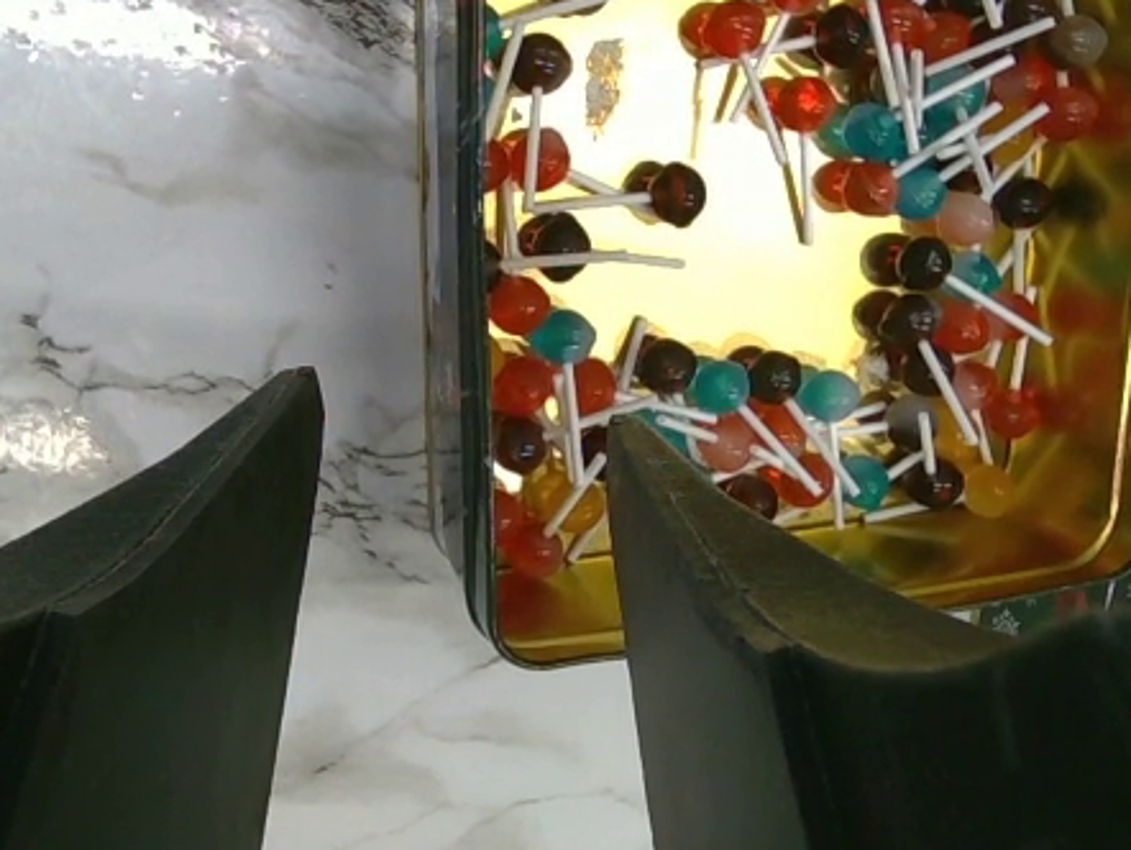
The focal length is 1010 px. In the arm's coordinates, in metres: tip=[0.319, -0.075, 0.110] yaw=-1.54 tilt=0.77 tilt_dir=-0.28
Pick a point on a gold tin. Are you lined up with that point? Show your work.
Gold tin: at (1081, 523)
Spot straight below the gripper: (361, 340)
Offset right in the image: about 0.179 m
Offset up in the image: about -0.052 m
Image right, in the arm's axes = (cos(yaw), sin(yaw)) = (cos(-1.54), sin(-1.54)) = (0.031, -1.000)
Image up, in the arm's axes = (-sin(yaw), cos(yaw)) = (1.000, 0.031)
Move = offset right * image right + offset up * image up = 0.179 * (0.031, -1.000) + (-0.052) * (1.000, 0.031) = (-0.046, -0.181) m
Target = tip + move = (0.319, -0.075) + (-0.046, -0.181) = (0.273, -0.256) m
Length of the move = sqrt((-0.046)^2 + (-0.181)^2) = 0.187 m
Lined up (within 0.02 m)? 0.187 >= 0.02, so no
